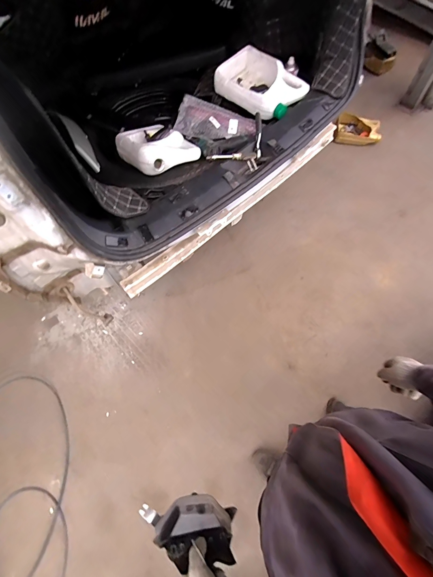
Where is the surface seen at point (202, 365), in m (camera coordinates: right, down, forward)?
(-0.070, 0.374, 1.431)

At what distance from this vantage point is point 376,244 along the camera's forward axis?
5.622 ft

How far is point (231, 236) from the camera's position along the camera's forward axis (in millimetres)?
1744

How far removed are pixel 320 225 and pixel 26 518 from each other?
1.933 m

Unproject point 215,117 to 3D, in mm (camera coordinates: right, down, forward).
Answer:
(-2, -633, 1093)

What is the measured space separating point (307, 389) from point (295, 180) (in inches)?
47.44

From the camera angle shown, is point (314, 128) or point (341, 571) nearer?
point (341, 571)

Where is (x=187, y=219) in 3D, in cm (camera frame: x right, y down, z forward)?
(-8.2, -19.8, 84.9)

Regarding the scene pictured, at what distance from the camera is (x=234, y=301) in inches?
59.66

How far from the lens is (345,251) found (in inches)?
65.14

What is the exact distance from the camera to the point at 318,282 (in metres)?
1.605

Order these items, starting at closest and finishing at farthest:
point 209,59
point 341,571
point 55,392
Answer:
point 341,571
point 209,59
point 55,392

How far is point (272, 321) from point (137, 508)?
982mm

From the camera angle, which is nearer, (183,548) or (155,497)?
(183,548)

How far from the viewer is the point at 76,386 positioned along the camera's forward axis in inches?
54.94

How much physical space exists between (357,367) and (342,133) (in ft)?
5.356

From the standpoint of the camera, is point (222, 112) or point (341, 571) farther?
point (222, 112)

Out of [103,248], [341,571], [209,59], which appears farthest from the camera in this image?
[209,59]

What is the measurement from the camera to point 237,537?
108.6cm

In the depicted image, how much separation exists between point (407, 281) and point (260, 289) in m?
0.788

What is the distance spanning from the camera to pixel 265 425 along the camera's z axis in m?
1.313

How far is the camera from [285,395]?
1.362 metres

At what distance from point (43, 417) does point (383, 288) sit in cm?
175.4
